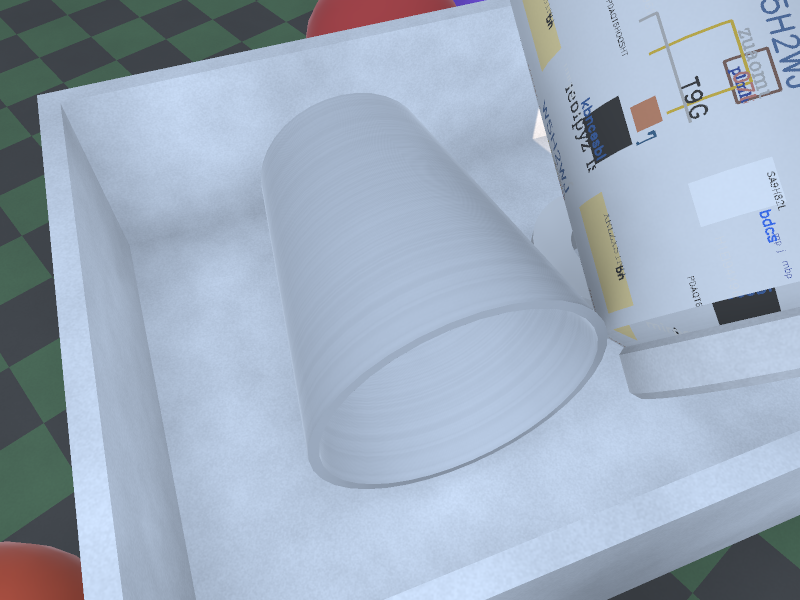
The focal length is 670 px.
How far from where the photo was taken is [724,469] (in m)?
0.147

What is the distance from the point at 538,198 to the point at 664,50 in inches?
5.66

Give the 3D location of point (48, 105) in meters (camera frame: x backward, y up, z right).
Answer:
(-0.225, 0.065, -0.118)

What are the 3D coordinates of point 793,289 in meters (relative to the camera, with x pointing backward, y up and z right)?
(-0.144, 0.002, 0.084)

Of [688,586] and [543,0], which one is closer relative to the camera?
[543,0]

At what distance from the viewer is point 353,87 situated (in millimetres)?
264

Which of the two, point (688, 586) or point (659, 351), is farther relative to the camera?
point (688, 586)

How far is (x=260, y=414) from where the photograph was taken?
23.6cm

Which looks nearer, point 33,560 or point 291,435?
point 33,560

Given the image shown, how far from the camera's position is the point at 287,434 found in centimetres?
23.1

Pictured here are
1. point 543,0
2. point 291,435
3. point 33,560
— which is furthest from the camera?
point 291,435

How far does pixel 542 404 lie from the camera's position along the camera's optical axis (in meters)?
0.217

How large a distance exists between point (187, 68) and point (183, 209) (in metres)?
0.063

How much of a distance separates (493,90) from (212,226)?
13.5cm

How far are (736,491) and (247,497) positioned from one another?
0.472 feet

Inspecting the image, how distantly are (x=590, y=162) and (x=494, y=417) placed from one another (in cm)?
9.2

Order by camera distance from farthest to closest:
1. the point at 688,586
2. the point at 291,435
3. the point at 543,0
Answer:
the point at 291,435
the point at 688,586
the point at 543,0

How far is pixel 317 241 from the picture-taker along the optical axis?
18.5cm

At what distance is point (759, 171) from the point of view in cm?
14.7

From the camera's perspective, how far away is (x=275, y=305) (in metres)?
0.264

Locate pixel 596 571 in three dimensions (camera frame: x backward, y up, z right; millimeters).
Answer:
(-155, -62, 45)

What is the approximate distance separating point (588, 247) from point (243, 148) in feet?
0.486

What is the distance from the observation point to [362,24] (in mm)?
278
